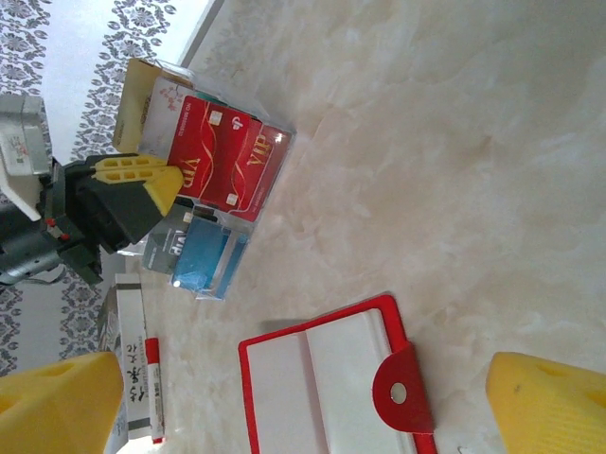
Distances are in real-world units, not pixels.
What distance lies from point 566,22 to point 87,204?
30.2cm

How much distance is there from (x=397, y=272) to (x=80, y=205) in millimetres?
228

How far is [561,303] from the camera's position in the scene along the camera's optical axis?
0.16 metres

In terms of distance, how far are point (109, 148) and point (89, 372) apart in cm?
77.2

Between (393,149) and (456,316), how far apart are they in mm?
106

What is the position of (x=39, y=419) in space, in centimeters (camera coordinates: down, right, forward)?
(3.4, -4.7, 6.6)

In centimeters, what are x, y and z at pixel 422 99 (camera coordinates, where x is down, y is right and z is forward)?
(-7.7, 7.0, 21.8)

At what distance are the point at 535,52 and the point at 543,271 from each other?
10.1 centimetres

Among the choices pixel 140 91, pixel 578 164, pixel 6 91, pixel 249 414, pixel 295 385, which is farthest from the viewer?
pixel 6 91

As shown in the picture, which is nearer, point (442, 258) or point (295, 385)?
point (442, 258)

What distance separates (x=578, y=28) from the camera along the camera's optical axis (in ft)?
0.52

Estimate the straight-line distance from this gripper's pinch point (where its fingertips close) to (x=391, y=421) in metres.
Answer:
0.11

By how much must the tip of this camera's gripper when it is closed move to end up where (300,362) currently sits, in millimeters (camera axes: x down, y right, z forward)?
(62, -3, 182)

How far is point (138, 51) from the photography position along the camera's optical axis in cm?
54.2

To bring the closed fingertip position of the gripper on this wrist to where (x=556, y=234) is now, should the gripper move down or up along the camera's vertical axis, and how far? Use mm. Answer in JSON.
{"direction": "up", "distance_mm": 34}

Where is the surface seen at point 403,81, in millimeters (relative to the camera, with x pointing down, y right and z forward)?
(-93, 62, 230)

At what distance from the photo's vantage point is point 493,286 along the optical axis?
0.586 feet

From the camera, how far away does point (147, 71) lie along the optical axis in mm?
319

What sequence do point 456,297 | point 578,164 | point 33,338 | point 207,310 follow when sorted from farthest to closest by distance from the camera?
point 33,338 → point 207,310 → point 456,297 → point 578,164

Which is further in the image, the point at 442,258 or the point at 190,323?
the point at 190,323

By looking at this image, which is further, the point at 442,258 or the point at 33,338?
the point at 33,338

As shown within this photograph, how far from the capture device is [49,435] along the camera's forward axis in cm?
6.8

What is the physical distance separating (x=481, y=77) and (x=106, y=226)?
269 millimetres

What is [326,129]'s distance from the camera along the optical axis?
0.939 ft

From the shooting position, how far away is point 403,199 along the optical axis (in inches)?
8.83

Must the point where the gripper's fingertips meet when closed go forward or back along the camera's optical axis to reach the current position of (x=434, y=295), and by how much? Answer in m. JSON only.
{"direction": "forward", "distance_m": 0.111}

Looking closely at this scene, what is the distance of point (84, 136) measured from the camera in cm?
69.7
